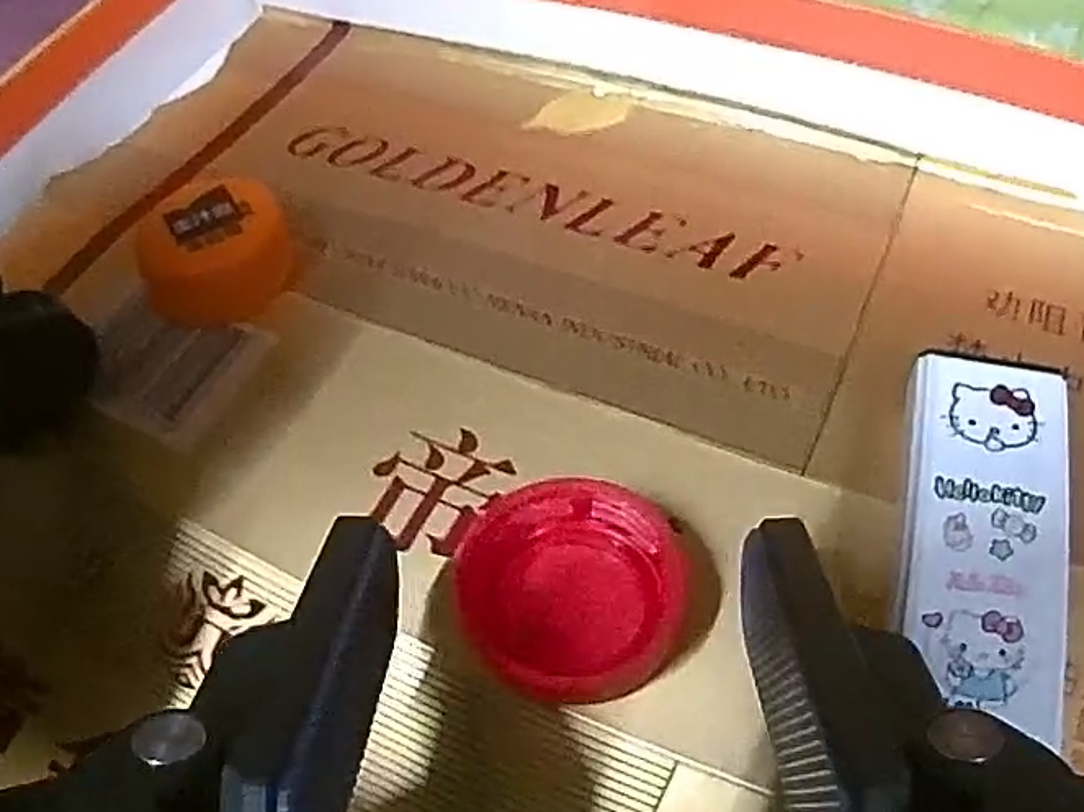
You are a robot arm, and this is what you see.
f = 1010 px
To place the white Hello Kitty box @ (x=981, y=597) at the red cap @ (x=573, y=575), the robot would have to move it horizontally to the left in the image.
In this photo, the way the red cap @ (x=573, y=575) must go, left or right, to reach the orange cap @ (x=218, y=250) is left.
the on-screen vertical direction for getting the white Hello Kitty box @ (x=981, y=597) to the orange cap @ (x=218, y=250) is up
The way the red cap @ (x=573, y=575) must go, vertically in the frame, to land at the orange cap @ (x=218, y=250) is up.
